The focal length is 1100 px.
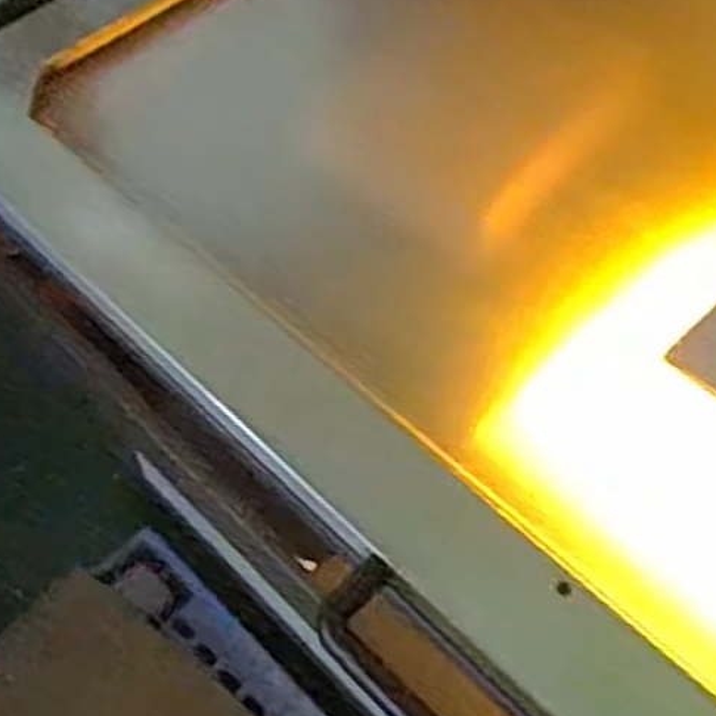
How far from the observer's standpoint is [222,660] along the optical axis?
1.529 m

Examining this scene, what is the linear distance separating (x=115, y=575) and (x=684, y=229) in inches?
36.32

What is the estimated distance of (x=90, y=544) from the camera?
160.0 centimetres

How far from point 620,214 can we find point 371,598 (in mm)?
653

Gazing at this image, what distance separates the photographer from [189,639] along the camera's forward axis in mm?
1542

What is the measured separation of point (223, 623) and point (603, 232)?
75.7cm

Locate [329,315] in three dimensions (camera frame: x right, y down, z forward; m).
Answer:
(-0.027, -0.042, 1.068)

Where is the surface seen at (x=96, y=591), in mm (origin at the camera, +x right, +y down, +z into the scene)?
(-370, 328, 1581)

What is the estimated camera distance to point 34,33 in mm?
939

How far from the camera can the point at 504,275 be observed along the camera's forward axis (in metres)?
1.158

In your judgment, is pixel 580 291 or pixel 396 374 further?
pixel 580 291

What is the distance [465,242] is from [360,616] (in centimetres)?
56.5

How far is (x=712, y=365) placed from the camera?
0.774 m

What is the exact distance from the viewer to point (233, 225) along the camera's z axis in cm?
105.2

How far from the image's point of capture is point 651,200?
3.942 feet

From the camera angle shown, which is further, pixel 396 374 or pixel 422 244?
pixel 422 244

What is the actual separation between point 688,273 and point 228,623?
2.590ft

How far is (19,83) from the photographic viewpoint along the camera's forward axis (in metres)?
0.913

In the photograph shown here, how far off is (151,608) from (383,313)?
683 millimetres

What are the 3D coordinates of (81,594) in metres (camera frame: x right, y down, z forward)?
(-0.391, 0.332, 1.582)
